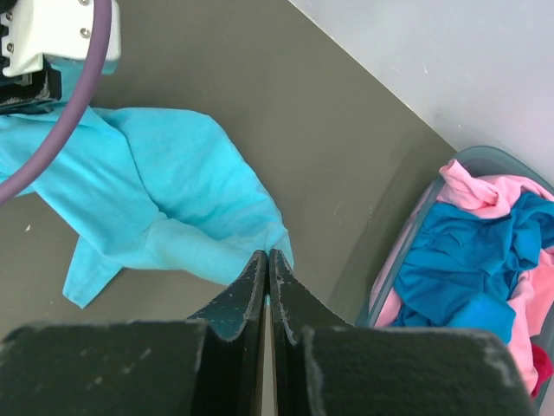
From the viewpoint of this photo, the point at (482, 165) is 0.420 metres away.
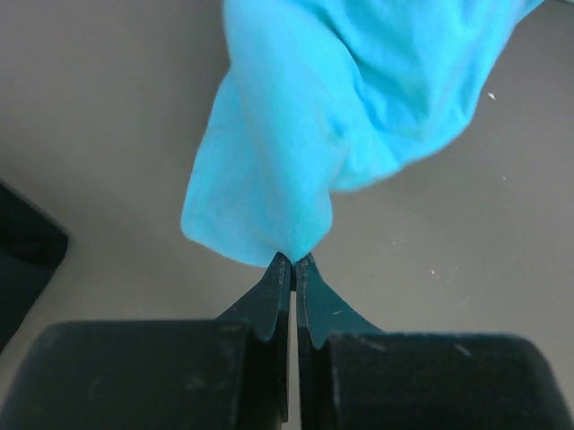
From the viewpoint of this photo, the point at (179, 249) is 0.306 metres away.
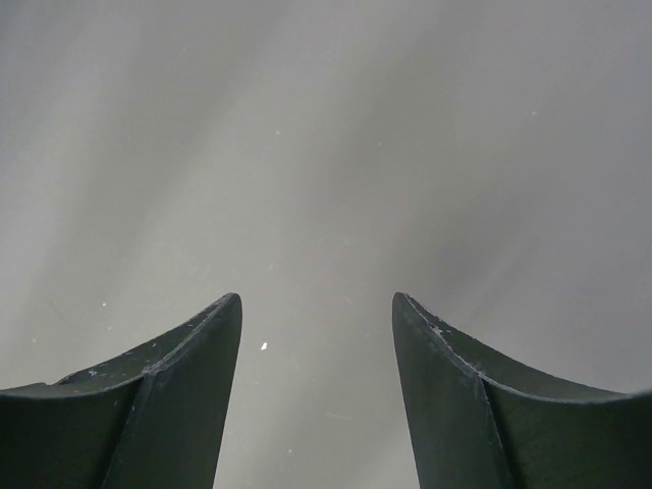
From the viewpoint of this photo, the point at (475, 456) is 0.071 metres away.
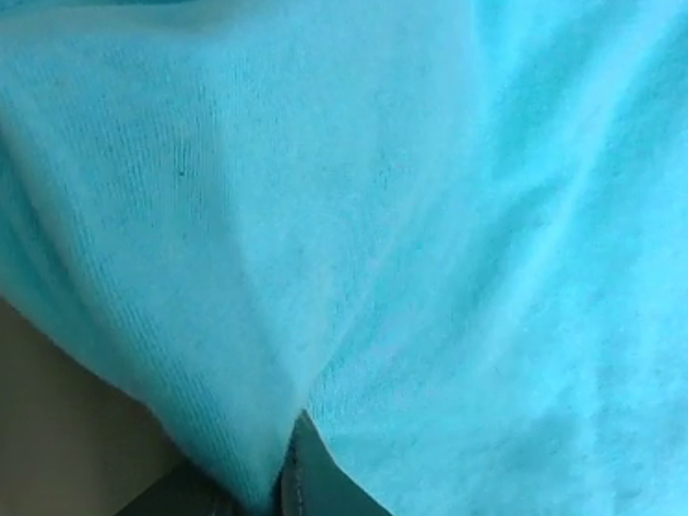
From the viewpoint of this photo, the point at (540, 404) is 0.192 metres away.
